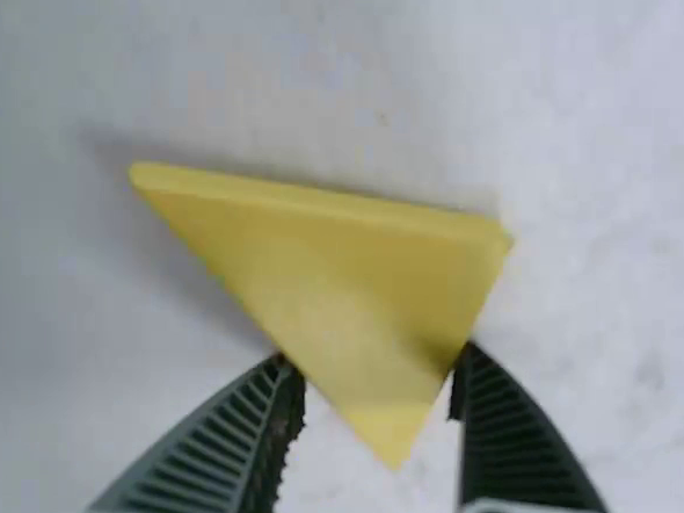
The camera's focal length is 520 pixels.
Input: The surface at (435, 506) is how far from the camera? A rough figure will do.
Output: It's roughly 15cm from the lens.
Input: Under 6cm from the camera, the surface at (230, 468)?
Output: no
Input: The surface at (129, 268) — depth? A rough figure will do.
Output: It's 11cm away.
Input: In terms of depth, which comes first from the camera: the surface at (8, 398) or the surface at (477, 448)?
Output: I'd say the surface at (477, 448).
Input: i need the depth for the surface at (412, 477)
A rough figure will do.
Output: The surface at (412, 477) sits about 15cm away.
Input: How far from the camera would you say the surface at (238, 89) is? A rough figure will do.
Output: Maybe 9cm.
